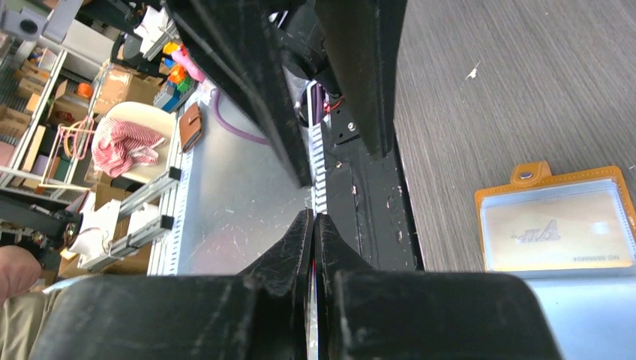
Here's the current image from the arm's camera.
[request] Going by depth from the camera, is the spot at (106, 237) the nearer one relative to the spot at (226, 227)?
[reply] no
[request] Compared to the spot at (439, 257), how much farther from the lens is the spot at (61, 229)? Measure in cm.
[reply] 48.9 cm
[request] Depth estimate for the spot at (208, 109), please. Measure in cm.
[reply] 74.7 cm
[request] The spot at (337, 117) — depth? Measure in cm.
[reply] 45.2 cm
